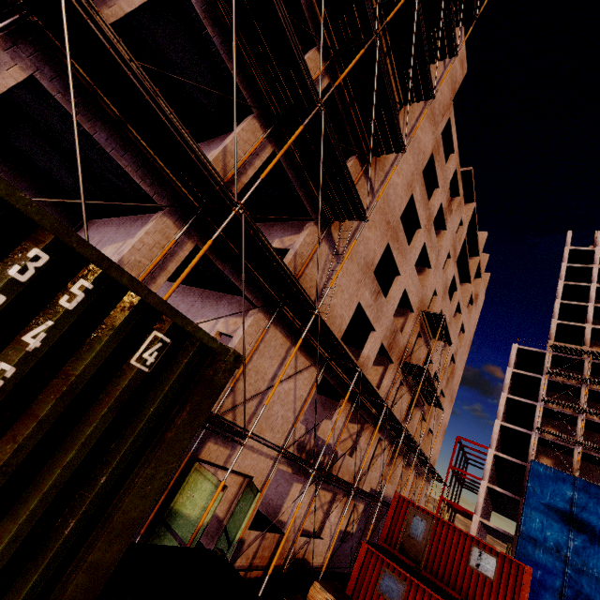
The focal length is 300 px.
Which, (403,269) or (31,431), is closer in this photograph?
(31,431)

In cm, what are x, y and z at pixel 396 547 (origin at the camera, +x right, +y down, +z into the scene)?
(489, 1257, 1527)

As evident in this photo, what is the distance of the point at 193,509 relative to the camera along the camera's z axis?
311 inches

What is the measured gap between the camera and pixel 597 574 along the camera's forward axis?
1117 inches

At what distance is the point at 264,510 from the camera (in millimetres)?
17938

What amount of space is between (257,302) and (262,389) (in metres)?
3.09

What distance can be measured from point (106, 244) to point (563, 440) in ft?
178

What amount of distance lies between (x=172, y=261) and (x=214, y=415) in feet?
14.1

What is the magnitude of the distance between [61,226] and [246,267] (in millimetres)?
7595

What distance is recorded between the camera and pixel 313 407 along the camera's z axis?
67.2ft

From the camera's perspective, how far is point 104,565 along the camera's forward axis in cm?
181

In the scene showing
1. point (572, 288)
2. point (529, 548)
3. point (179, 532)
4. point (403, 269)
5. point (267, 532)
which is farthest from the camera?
point (572, 288)

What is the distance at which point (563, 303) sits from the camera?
162 feet

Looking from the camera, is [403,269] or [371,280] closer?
[371,280]

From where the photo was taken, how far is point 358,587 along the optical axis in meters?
13.1

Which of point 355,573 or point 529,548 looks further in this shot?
point 529,548

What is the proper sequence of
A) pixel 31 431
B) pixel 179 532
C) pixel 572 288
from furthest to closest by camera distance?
pixel 572 288, pixel 179 532, pixel 31 431

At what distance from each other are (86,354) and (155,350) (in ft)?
1.17

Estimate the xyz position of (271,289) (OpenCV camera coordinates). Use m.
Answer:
(-0.90, -0.34, 9.49)

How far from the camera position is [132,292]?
178 cm

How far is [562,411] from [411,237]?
35.7 meters

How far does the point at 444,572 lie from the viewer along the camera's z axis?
13.9 meters

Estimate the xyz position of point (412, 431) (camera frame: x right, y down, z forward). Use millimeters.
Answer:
(9126, 10640, 24234)
